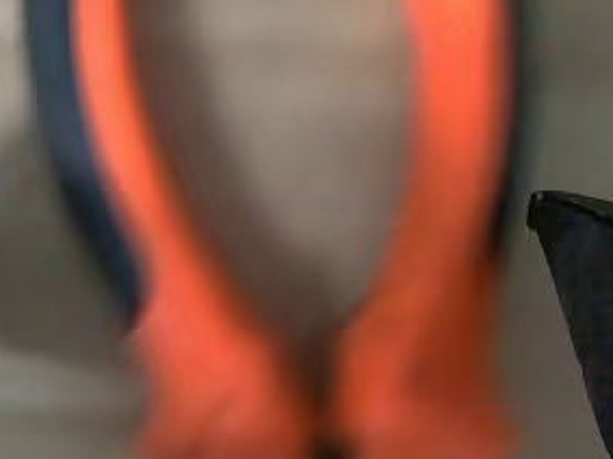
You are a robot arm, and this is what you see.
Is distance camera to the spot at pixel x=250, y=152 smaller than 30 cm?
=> Yes
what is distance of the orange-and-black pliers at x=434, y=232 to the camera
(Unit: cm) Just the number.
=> 10.3
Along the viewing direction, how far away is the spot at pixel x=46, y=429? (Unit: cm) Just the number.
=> 10.2
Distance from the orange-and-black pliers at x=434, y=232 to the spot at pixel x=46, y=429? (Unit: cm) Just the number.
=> 5.2
